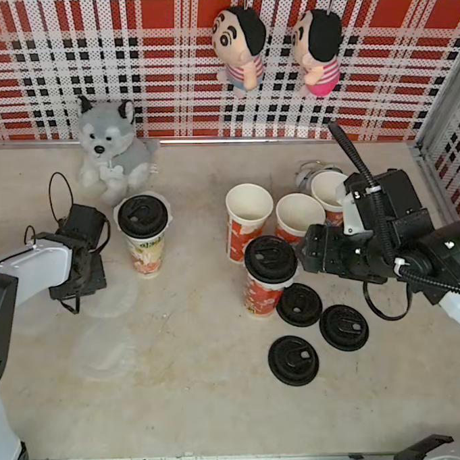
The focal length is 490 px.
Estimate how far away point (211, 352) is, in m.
0.909
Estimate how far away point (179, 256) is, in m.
1.027
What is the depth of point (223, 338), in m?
0.915
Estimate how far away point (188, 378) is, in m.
0.868
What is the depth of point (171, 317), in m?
0.940
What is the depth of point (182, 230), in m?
1.104
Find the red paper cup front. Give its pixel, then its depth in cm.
(261, 298), 86.8 cm
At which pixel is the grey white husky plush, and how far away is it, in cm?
(115, 158), 104.4 cm
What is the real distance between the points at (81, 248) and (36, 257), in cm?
11.1
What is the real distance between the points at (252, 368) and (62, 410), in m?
0.339
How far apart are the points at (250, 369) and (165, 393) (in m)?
0.157
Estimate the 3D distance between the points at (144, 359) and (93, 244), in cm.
23.7
